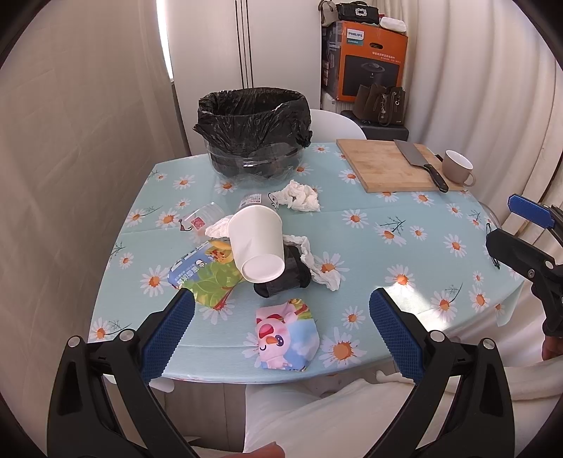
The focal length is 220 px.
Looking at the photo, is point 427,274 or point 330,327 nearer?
point 330,327

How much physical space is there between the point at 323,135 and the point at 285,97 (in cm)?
24.7

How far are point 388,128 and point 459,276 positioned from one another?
99.3cm

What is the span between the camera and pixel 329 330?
279 mm

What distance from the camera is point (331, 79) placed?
43.47 inches

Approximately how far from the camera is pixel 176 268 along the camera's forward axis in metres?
0.27

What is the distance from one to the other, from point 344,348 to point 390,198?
1.161 feet

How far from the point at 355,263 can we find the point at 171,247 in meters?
0.34

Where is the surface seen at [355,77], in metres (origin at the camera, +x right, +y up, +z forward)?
(0.435, 0.884, 0.986)

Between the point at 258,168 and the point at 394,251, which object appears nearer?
the point at 394,251

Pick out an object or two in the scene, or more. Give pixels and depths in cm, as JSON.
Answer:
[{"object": "tipped white paper cup", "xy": [256, 243], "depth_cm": 25.3}, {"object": "wooden cutting board", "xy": [391, 164], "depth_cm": 53.0}, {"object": "pig-print wrapper", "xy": [286, 335], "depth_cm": 24.5}, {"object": "green snack wrapper", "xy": [204, 273], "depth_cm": 27.1}, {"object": "cleaver", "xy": [412, 154], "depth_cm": 57.0}, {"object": "black bag", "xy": [253, 136], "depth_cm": 37.0}]

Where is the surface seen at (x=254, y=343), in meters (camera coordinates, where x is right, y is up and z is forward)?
(-0.037, -0.159, 0.270)

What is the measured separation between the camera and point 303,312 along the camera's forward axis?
25.2 centimetres

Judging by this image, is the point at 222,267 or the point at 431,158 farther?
the point at 431,158

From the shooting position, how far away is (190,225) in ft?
1.09

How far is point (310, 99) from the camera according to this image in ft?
4.37

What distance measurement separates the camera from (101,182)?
21.64 inches

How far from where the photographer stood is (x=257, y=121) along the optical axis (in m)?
0.35
